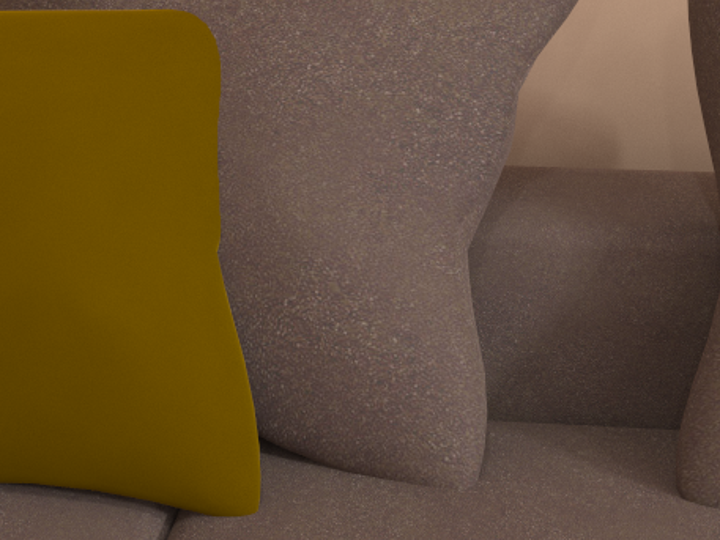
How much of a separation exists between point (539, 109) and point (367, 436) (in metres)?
0.71

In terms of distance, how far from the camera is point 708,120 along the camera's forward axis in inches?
57.3

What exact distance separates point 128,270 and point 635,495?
1.74 ft

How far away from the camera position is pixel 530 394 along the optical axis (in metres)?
1.56

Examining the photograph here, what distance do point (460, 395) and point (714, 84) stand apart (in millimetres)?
412

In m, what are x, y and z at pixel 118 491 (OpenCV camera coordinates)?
(-0.23, 0.21, 1.32)

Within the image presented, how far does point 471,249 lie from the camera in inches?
59.6

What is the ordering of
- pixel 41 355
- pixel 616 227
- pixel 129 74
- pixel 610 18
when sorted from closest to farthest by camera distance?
pixel 41 355 → pixel 129 74 → pixel 616 227 → pixel 610 18

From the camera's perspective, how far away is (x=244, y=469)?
1.33 meters

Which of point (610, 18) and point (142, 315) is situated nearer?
point (142, 315)

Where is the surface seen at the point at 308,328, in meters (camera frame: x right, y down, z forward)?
(-0.05, 0.06, 1.38)

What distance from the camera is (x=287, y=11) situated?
143 cm

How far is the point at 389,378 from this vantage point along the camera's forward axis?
1369 mm

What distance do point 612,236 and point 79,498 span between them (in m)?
0.62

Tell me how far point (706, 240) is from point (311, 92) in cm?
45

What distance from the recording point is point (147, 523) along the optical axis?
132cm

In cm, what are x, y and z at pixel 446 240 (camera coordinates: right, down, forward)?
(9, -3, 141)

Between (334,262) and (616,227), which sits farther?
(616,227)

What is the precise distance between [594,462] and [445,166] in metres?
0.34

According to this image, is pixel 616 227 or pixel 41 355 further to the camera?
pixel 616 227

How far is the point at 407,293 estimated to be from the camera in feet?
4.53

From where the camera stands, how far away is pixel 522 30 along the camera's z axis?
1470 millimetres

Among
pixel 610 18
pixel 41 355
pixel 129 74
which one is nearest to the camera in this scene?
pixel 41 355
